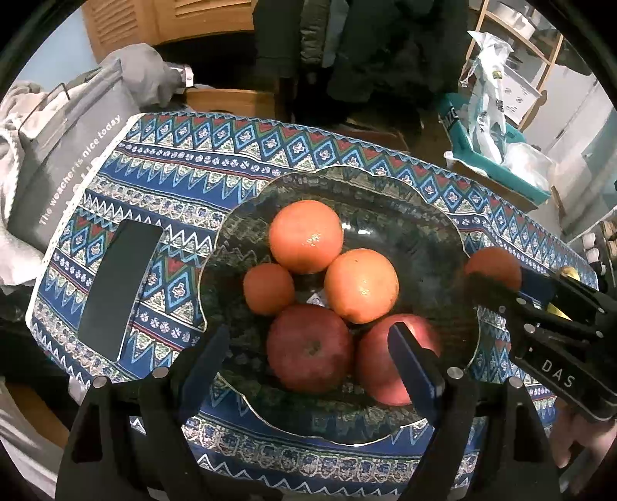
| the red apple at (309,345) width, estimated (millimeters) | 61 |
| the red apple at (309,345) depth estimate (millimeters) | 152 |
